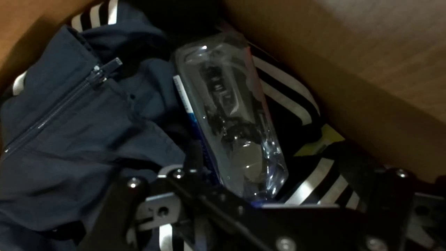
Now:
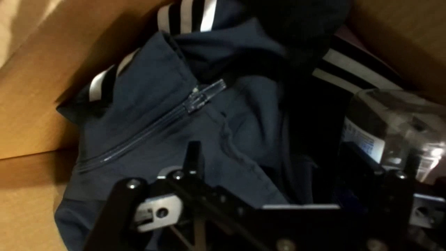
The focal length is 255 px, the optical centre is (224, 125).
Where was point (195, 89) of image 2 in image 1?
[96, 66]
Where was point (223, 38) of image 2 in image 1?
[117, 28]
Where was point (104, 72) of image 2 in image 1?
[24, 73]
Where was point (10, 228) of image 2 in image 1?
out of view
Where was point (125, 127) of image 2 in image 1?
[39, 104]
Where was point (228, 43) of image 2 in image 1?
[121, 30]
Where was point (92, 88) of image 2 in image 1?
[15, 86]
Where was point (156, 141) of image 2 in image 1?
[68, 115]
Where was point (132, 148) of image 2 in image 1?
[48, 123]
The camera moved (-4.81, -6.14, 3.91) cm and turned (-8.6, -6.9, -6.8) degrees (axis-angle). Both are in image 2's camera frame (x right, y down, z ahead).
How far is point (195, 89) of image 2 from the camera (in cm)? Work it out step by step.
Match in image 1: (96, 66)
Lens distortion: small
With the camera's turn undone = (96, 66) rotated by (8.6, 6.9, 6.8) degrees = (137, 15)
Parallax in y = 15 − 89 = -74 px
Pixels from centre = 15 − 125 = -110 px
Depth = (focal length × move down − pixels from centre × move ahead) ÷ parallax = (255 × (-6.14) − (-110) × 3.91) ÷ (-74) = (-1565.7 − (-430.1)) ÷ (-74) = -1135.6 ÷ (-74) = 15.3 cm
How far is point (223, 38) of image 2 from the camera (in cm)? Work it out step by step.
Match in image 1: (117, 28)
Lens distortion: small
With the camera's turn undone = (117, 28) rotated by (8.6, 6.9, 6.8) degrees = (160, -25)
Parallax in x = 160 − 223 = -63 px
Pixels from centre = 160 − 224 = -64 px
Depth = (focal length × move right − pixels from centre × move ahead) ÷ parallax = (255 × (-4.81) − (-64) × 3.91) ÷ (-63) = (-1226.55 − (-250.24)) ÷ (-63) = -976.31 ÷ (-63) = 15.5 cm
